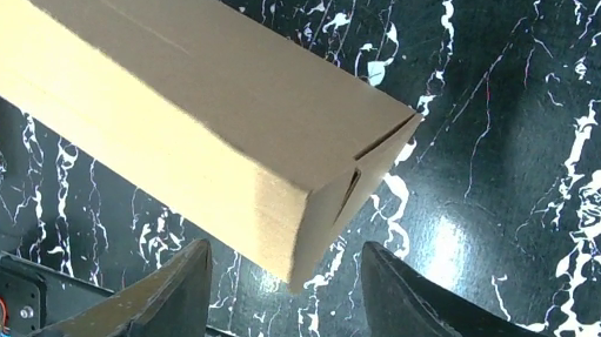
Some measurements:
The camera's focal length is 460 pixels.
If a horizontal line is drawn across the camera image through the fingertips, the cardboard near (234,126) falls above it.
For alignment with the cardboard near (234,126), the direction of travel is left.
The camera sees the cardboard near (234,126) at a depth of 179 mm.
